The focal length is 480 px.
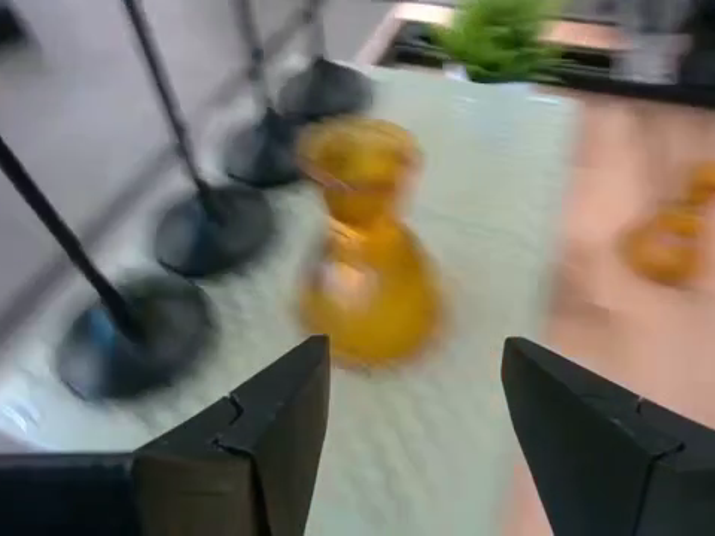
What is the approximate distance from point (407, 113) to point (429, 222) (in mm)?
104

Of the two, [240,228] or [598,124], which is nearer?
[240,228]

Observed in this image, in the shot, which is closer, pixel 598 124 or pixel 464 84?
pixel 464 84

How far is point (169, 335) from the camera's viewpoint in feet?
0.691

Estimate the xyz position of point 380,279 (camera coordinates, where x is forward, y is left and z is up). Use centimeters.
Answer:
(20.1, -1.0, -0.5)

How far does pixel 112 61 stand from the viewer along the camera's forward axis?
8.099 ft

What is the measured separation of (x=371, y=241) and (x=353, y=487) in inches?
4.30

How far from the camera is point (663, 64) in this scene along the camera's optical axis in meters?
0.572

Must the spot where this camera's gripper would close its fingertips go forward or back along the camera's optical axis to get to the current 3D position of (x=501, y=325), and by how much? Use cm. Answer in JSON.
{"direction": "forward", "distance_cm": 11.1}

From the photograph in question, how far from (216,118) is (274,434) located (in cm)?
222.4

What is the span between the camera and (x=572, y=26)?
0.659m

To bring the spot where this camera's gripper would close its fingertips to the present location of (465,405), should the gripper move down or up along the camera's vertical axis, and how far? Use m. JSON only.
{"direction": "down", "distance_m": 0.043}

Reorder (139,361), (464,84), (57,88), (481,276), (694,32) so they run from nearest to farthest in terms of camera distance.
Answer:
1. (139,361)
2. (481,276)
3. (464,84)
4. (694,32)
5. (57,88)

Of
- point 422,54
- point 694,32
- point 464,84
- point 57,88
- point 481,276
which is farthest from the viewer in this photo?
point 57,88

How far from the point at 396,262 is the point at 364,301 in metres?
0.021

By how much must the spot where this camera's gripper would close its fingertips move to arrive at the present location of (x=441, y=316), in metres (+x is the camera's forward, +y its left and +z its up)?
(0.116, -0.025, -0.003)

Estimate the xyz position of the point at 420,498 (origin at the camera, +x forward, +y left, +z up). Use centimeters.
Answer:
(21.6, -2.9, -10.4)

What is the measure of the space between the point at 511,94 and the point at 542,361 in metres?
0.299

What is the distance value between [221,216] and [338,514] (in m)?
0.152

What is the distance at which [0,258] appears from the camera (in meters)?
1.646

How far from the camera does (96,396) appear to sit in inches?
8.02

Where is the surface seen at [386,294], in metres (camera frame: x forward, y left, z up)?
(0.203, -0.012, -0.011)

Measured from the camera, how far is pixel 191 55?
8.079 feet

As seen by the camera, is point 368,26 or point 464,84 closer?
point 464,84

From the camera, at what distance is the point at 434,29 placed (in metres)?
0.664

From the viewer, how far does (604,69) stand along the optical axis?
22.81 inches

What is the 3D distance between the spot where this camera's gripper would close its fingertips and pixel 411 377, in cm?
11.5
